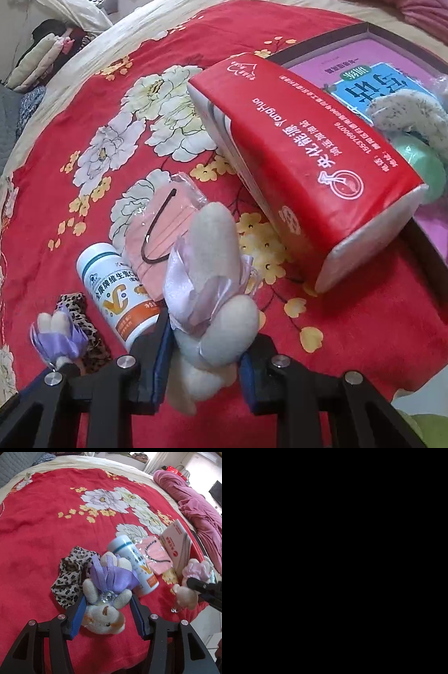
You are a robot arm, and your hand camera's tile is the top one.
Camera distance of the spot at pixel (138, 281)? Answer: 20.1 cm
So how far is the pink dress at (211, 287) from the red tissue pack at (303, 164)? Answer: 7.2 cm
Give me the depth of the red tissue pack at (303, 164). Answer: 11.1 cm
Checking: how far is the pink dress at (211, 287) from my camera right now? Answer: 8.2 cm
